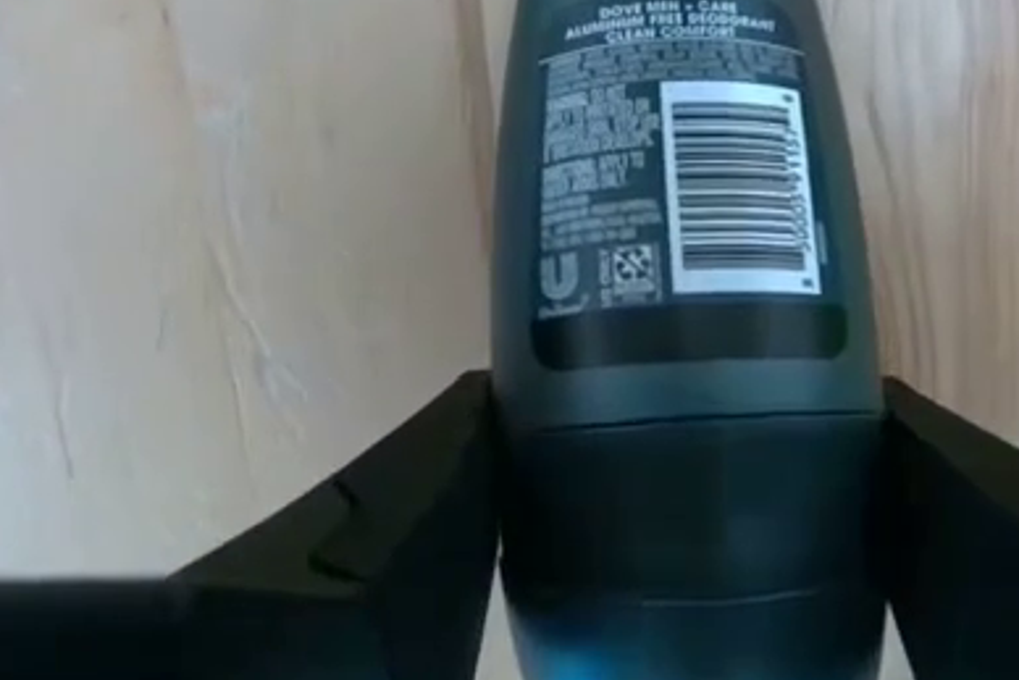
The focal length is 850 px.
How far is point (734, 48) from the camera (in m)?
0.089
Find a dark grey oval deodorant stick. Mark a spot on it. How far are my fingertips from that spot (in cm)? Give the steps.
Where the fingertips would meet: pixel (683, 409), depth ≈ 10.9 cm
Dark grey oval deodorant stick: pixel (686, 329), depth ≈ 8.2 cm
Forward = object depth - fingertip depth = 8.2 - 10.9 = -2.7 cm
Right of the fingertips ≈ -0.2 cm
Down from the fingertips ≈ -1.2 cm
Distance = √(forward² + right² + down²) = √((-2.7)² + (-0.2)² + (-1.2)²) = 3.0 cm
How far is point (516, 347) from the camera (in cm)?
8.9
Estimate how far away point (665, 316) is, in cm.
8.2
